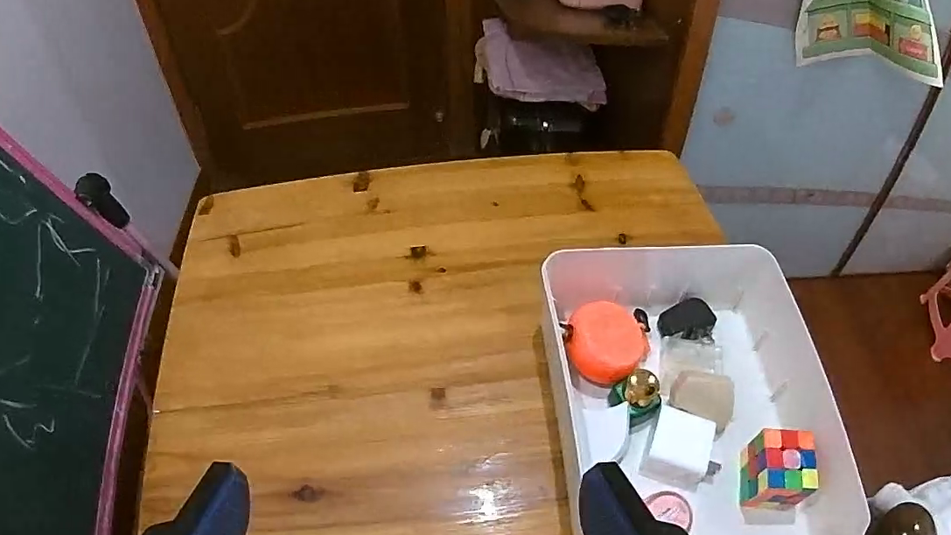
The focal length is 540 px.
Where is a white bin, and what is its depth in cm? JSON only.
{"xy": [746, 346], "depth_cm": 47.4}
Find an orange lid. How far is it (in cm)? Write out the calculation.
Position in the image: (605, 342)
Opposite edges: (576, 308), (627, 374)
Span in pixels = sqrt((627 - 576)^2 + (374 - 308)^2) = 83 px
True span: about 7.3 cm
Distance = focal length * true span / span in pixels = 540 * 7.3 / 83 = 47.5 cm
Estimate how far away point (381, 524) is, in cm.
42.2
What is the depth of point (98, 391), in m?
0.628
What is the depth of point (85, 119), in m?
0.994
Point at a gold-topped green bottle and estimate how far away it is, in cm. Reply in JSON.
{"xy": [638, 395], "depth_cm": 41.9}
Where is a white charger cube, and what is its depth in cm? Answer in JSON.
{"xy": [680, 446], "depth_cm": 39.8}
